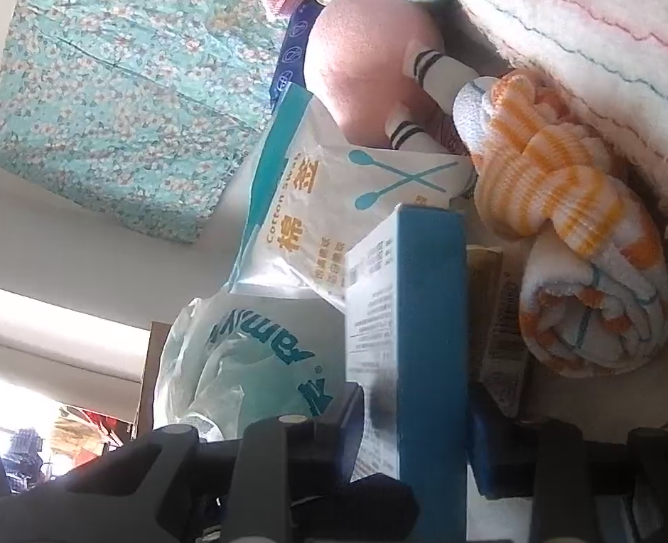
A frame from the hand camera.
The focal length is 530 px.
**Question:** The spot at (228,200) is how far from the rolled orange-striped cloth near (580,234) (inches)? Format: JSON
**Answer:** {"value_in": 83.8}

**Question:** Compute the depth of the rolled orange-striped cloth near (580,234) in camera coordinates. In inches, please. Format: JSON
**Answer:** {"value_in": 4.5}

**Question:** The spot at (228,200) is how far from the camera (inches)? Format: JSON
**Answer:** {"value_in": 85.2}

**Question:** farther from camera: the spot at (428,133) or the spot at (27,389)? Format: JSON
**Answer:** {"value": "spot at (27,389)"}

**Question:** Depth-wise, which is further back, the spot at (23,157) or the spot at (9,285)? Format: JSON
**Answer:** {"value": "spot at (23,157)"}

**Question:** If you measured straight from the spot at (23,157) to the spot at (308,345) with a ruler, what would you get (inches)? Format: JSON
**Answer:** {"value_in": 87.1}

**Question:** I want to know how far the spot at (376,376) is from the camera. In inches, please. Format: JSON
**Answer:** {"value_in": 5.3}

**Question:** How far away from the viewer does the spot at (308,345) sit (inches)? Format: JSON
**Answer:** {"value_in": 11.2}

